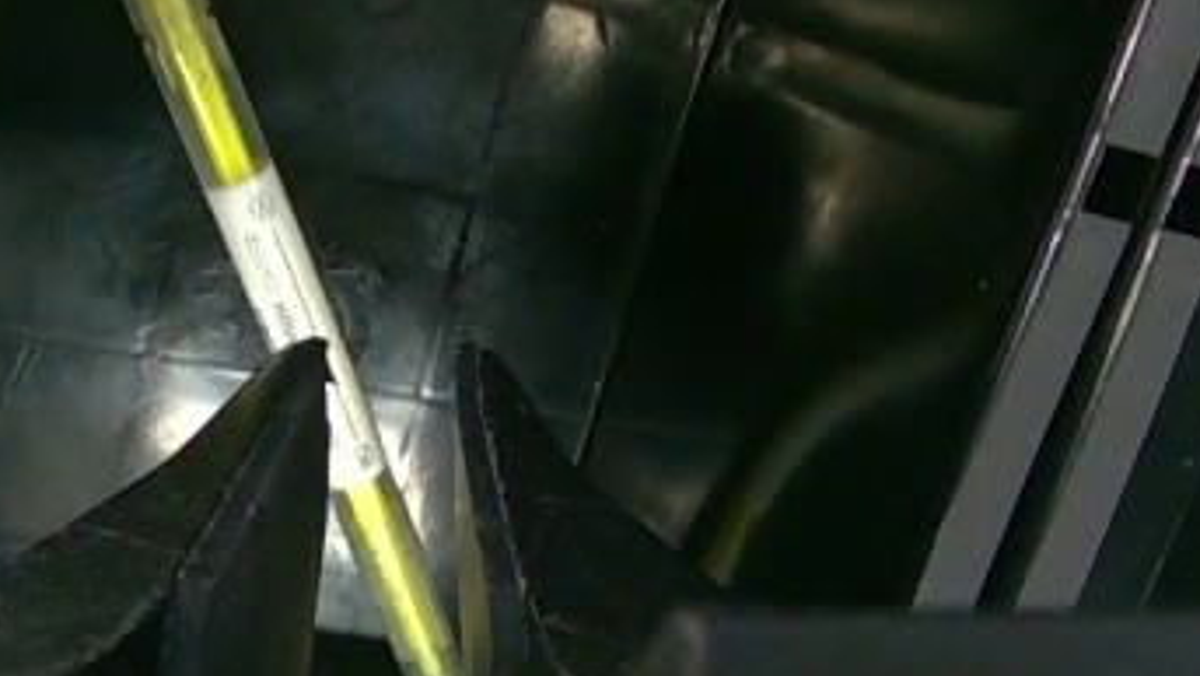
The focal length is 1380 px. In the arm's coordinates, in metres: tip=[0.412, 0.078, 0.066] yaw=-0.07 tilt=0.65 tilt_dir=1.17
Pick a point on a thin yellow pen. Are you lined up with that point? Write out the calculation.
Thin yellow pen: pixel (208, 124)
Spot straight below the gripper: (334, 285)
Gap right in the image ≈ -0.016 m
Gap up in the image ≈ 0.022 m
Image right, in the arm's axes = (cos(yaw), sin(yaw)) = (cos(-0.07), sin(-0.07)) = (0.998, -0.070)
Image up, in the arm's axes = (-sin(yaw), cos(yaw)) = (0.070, 0.998)
Move = gap right * image right + gap up * image up = -0.016 * (0.998, -0.070) + 0.022 * (0.070, 0.998) = (-0.014, 0.023) m
New position = tip + move = (0.412, 0.078) + (-0.014, 0.023) = (0.398, 0.101) m
Distance to move = sqrt((-0.014)^2 + 0.023^2) = 0.027 m
Lined up (within 0.02 m)? 0.027 >= 0.02, so no
